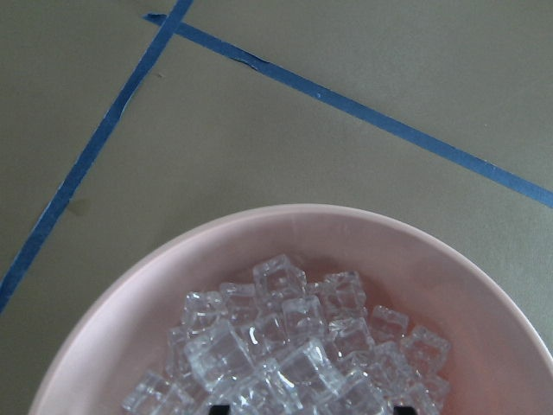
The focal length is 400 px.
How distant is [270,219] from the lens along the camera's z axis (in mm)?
165

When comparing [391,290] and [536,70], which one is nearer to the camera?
[391,290]

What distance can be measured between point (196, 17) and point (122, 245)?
164 mm

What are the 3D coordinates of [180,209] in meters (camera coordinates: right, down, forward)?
(-0.062, 0.002, 0.252)

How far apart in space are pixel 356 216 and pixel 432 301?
6.3cm

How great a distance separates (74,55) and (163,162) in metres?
0.097

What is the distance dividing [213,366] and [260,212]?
8.0 centimetres

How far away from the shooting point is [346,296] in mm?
206

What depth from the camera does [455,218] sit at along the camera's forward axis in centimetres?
26.2

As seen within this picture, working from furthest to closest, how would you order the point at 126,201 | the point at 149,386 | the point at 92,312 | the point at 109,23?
the point at 109,23, the point at 126,201, the point at 149,386, the point at 92,312

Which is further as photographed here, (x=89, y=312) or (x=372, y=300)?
(x=372, y=300)

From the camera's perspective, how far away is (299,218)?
0.541ft

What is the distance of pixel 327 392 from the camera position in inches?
7.40

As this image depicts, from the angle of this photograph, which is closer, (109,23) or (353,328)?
(353,328)

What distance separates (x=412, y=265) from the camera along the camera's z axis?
17.9 centimetres

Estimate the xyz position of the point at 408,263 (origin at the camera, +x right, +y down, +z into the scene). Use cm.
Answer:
(5.9, 2.6, 17.9)

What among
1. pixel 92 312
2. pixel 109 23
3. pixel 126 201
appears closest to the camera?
pixel 92 312

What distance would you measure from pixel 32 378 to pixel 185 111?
183mm

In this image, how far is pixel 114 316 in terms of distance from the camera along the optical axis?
15.7 centimetres

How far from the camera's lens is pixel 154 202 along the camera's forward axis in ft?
0.827

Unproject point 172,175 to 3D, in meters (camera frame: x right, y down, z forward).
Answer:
(-0.067, -0.020, 0.256)

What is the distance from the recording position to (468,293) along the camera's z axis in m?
0.168

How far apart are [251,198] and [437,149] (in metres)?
0.130
